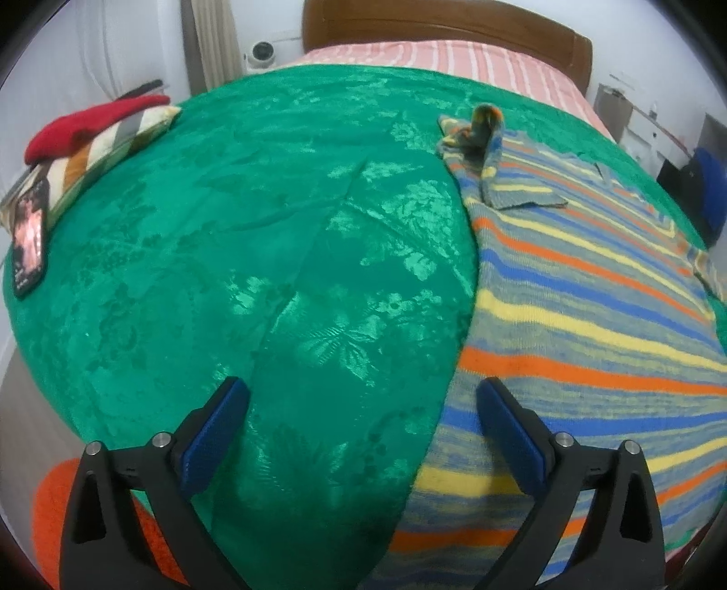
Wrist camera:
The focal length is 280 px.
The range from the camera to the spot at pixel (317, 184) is 186 mm.
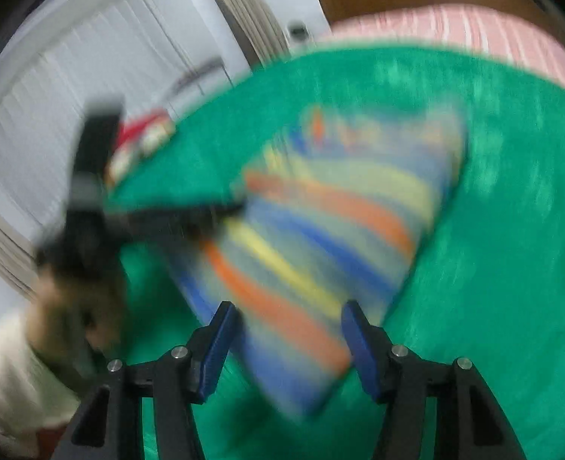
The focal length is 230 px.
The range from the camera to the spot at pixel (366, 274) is 121 mm.
